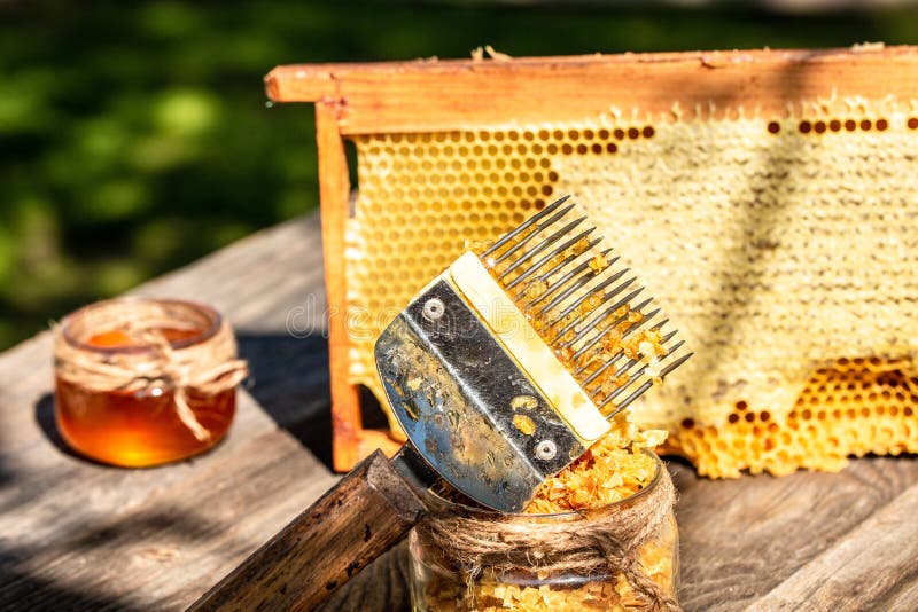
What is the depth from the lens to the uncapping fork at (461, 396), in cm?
64.1
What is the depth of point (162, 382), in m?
0.817
